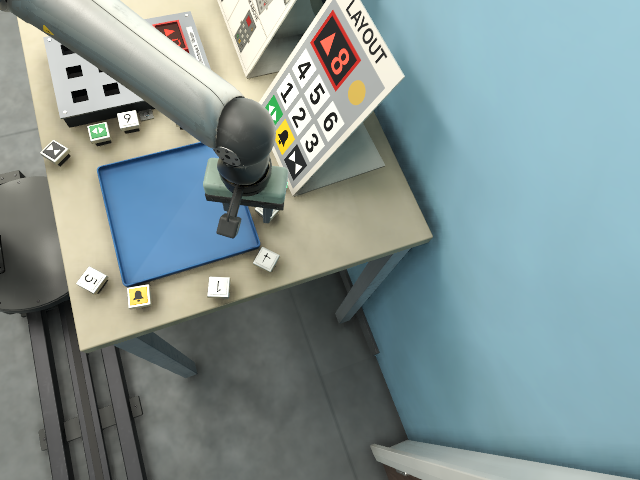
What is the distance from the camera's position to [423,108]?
776 millimetres

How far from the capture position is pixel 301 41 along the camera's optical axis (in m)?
0.764

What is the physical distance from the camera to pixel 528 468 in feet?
2.413

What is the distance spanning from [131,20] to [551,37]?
17.05 inches

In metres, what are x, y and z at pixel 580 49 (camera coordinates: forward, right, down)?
(0.456, 0.261, -0.191)

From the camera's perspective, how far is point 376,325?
4.672 ft

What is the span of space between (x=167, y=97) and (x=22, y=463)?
4.478 feet

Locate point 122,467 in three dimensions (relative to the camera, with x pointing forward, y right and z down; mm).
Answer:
(1344, -584, 672)

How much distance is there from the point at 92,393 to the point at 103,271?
83.0 cm

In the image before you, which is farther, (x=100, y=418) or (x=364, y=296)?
(x=100, y=418)

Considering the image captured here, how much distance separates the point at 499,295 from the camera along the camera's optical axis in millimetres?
722

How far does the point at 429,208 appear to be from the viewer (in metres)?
0.861

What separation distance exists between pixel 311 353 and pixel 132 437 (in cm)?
59.0

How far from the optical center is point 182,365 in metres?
1.208

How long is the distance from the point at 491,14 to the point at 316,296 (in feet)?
3.801

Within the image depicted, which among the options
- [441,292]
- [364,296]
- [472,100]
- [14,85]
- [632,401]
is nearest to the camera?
[632,401]

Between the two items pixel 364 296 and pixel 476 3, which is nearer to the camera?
pixel 476 3

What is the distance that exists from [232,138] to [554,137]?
36.4 centimetres

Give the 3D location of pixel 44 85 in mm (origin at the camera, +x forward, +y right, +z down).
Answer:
(861, -522, -293)

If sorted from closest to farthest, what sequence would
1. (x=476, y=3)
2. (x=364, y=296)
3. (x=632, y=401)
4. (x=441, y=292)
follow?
(x=632, y=401), (x=476, y=3), (x=441, y=292), (x=364, y=296)

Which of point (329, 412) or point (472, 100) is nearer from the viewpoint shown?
point (472, 100)

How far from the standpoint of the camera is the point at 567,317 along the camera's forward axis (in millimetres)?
588

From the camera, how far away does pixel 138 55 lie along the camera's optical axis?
0.446 meters
